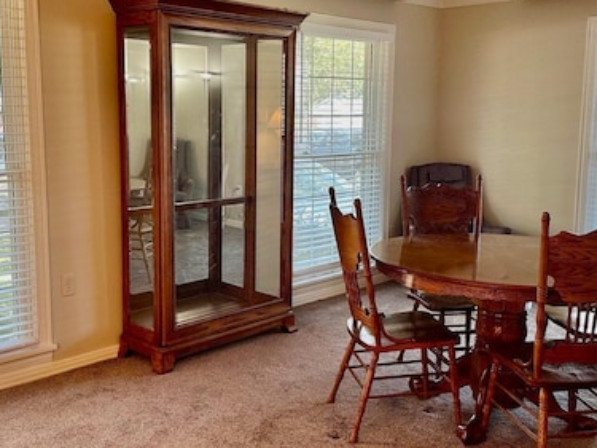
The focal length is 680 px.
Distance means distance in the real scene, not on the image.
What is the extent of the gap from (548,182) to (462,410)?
8.63 ft

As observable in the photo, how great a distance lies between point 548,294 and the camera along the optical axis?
2527mm

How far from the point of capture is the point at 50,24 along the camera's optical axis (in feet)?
10.7

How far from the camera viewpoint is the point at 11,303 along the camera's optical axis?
332 cm

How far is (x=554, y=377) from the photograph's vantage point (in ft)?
8.15

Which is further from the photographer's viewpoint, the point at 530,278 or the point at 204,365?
the point at 204,365

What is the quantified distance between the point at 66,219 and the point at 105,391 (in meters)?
0.89

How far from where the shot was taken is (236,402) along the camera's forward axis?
3.17m

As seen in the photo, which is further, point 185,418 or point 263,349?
point 263,349

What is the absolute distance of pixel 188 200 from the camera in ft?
12.0

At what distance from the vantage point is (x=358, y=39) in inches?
194

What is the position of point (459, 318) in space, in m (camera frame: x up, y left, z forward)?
(-0.61, -1.05, 4.48)

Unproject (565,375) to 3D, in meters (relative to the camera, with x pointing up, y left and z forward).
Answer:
(-0.55, -0.97, 2.51)

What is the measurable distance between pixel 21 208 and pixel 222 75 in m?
1.29

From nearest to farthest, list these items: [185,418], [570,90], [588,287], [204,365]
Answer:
[588,287]
[185,418]
[204,365]
[570,90]

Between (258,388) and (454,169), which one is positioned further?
(454,169)

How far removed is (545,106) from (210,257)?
2878 mm

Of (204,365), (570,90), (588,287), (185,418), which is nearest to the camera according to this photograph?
(588,287)

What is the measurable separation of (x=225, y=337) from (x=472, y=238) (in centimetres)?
144

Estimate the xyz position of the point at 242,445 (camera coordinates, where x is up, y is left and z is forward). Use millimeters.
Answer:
(-895, 227, 2768)

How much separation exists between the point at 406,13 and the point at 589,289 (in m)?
3.51

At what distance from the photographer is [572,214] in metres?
5.08

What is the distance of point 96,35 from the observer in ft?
11.3
